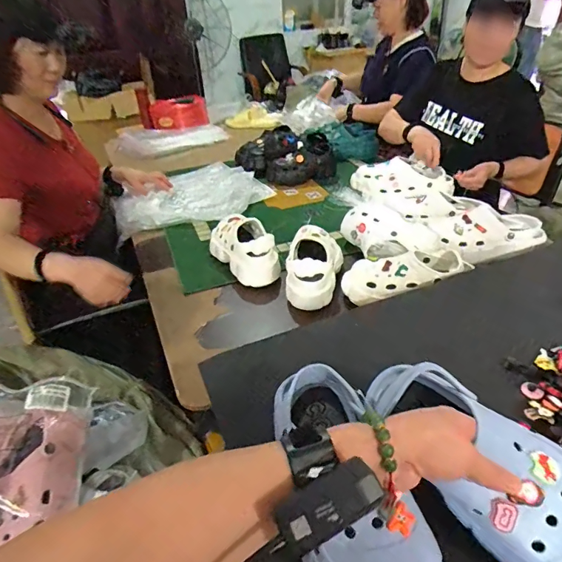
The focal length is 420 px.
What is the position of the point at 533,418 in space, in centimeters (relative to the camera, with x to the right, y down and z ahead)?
(30.8, 16.7, 51.1)

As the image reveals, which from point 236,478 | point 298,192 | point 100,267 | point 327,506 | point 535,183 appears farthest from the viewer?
point 535,183

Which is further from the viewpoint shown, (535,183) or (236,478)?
(535,183)

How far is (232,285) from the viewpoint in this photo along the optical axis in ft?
3.14

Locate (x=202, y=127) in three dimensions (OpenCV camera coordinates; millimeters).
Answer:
(-347, -676, 1842)

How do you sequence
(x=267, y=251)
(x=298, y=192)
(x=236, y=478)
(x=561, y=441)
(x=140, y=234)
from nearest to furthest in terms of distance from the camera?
(x=236, y=478), (x=561, y=441), (x=267, y=251), (x=140, y=234), (x=298, y=192)

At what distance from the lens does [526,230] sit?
947 millimetres

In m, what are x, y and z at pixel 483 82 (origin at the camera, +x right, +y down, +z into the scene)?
(0.607, -0.594, 1.251)

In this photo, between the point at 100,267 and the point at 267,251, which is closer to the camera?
the point at 100,267

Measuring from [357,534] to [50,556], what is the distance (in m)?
0.23

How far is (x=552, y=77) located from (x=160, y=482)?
8.872ft

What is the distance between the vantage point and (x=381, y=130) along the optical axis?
1.47 m

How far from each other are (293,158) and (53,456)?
111.2cm

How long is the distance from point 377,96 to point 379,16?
28.4 cm

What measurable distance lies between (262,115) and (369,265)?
1394mm

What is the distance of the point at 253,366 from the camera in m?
0.70

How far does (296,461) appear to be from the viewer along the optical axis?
0.31 metres

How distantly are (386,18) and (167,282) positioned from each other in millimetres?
1349

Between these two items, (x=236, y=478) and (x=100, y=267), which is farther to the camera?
(x=100, y=267)

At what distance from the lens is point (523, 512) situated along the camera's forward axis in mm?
341

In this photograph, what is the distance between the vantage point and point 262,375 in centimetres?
71.1

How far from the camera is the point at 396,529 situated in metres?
0.34

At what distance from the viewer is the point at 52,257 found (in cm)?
84.4
